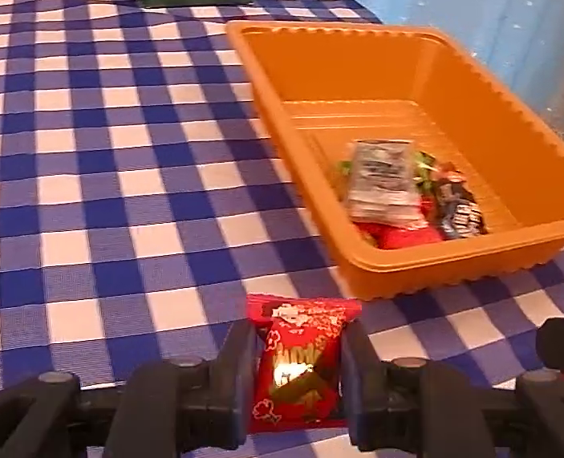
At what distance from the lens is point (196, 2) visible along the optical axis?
0.619 meters

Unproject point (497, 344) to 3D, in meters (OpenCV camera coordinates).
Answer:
(0.129, 0.071, 0.342)

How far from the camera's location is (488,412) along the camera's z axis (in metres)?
0.090

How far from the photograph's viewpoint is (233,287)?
0.344 metres

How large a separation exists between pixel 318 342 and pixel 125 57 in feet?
1.411

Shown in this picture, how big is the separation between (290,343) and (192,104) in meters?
0.361

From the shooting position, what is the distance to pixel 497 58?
107.6 centimetres

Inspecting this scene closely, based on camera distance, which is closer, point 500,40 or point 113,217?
point 113,217

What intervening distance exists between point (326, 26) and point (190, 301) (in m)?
0.280

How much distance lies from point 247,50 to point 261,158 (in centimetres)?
8.1

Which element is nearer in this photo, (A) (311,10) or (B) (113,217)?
(B) (113,217)

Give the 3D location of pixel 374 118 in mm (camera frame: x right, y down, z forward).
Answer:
(80, -96, 509)

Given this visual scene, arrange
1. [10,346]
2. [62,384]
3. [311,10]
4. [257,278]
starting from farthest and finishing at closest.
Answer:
[311,10]
[257,278]
[10,346]
[62,384]

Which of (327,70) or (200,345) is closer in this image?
(200,345)

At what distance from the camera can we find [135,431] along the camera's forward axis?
7.8cm

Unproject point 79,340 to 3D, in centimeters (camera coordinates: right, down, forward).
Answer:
(-10.6, 5.9, 29.7)

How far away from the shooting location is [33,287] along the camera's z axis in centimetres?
31.5

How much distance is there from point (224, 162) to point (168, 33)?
0.206 meters

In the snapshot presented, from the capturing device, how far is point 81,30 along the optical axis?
0.537 metres

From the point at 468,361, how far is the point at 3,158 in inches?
13.16

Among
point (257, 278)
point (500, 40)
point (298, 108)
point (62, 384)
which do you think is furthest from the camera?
point (500, 40)

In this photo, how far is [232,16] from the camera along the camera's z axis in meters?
0.614

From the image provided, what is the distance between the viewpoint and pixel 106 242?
0.352 m
